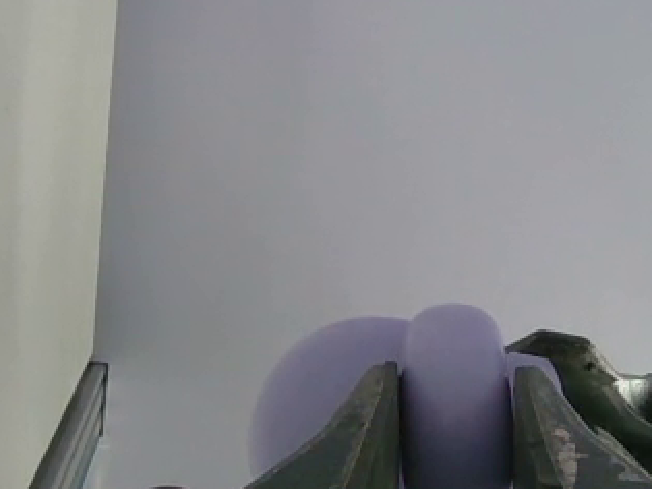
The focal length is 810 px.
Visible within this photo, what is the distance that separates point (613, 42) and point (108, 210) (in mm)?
499

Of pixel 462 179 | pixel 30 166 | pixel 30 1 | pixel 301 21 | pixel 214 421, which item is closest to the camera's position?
pixel 30 1

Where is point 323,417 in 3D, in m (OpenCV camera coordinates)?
(0.000, 0.033, 0.154)

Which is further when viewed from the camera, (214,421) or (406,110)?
(214,421)

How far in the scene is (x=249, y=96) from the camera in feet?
2.464

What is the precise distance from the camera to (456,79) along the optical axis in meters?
0.756

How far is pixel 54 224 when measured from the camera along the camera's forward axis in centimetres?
54.7

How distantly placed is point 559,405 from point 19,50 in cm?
36.7

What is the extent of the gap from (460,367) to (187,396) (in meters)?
0.734

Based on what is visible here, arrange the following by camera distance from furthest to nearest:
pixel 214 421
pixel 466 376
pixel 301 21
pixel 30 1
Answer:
pixel 214 421 → pixel 301 21 → pixel 30 1 → pixel 466 376

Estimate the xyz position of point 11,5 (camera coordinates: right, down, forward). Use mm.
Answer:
(-139, -107, 394)

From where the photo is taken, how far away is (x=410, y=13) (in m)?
0.735

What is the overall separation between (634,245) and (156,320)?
493 millimetres

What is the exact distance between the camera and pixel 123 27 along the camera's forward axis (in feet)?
2.383

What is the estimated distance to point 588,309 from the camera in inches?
33.18

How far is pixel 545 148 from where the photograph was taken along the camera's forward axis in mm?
782

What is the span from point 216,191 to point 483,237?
26.3 centimetres

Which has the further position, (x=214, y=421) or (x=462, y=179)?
(x=214, y=421)

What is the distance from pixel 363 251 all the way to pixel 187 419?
0.821 ft

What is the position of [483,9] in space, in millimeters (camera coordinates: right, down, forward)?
(145, -217, 737)

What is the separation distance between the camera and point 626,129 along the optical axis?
0.780 meters

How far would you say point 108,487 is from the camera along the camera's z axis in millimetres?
872

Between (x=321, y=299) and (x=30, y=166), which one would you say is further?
(x=321, y=299)
